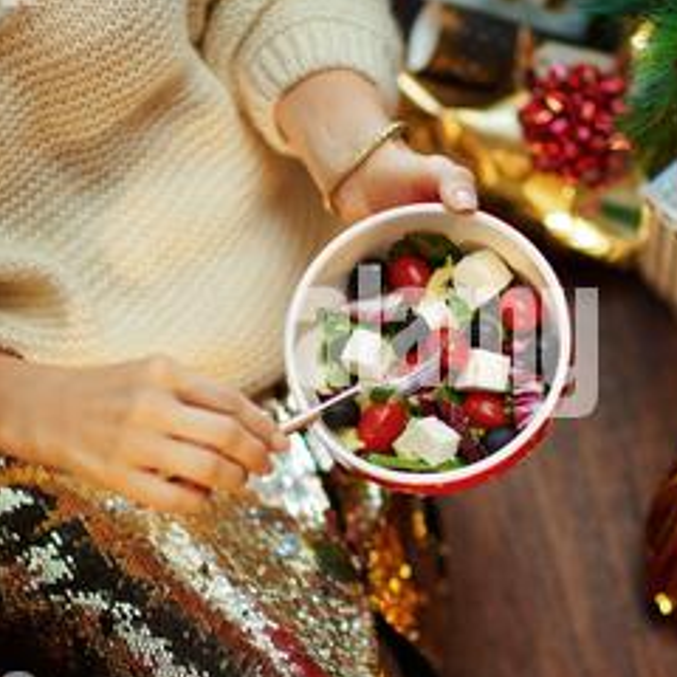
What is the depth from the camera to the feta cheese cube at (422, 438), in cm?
86.4
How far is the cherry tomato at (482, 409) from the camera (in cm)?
86.8
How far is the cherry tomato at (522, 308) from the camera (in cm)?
89.1
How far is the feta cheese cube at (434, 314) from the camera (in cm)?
89.1
